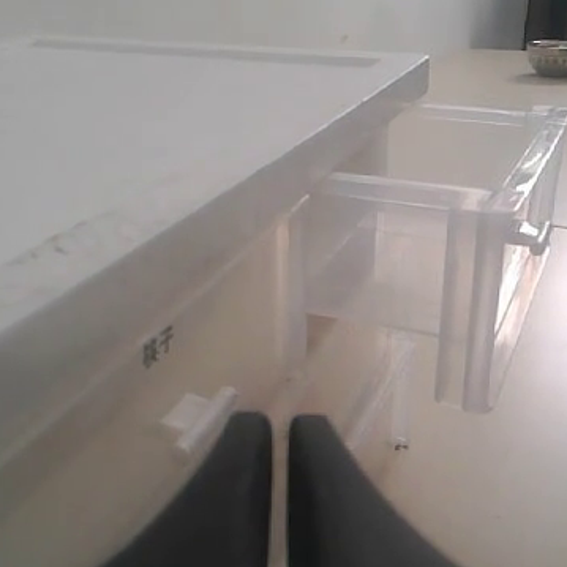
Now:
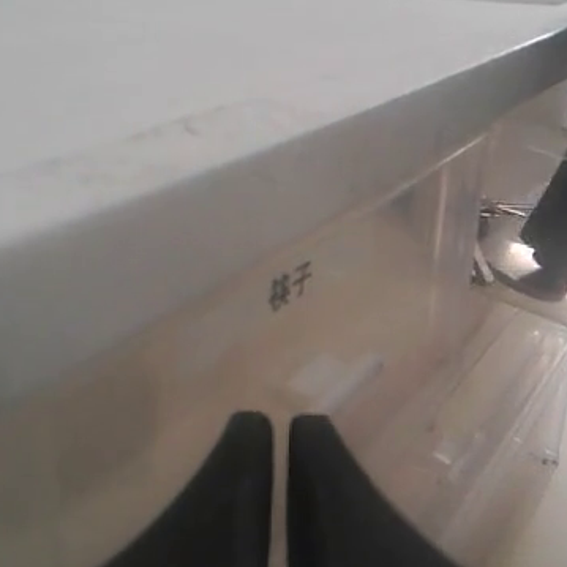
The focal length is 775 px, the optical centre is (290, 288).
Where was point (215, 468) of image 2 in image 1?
on the gripper
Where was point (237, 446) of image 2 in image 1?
on the gripper
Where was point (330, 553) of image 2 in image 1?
on the gripper
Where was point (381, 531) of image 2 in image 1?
on the gripper
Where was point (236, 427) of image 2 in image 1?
on the gripper
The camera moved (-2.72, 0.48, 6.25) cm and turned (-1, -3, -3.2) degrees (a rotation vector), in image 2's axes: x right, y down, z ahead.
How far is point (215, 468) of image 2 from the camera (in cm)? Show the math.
Match in image 1: it moves with the camera, so can't triangulate
Estimated depth ≈ 9.6 cm
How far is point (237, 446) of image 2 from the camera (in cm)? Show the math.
Match in image 1: it moves with the camera, so can't triangulate
Estimated depth ≈ 10.2 cm
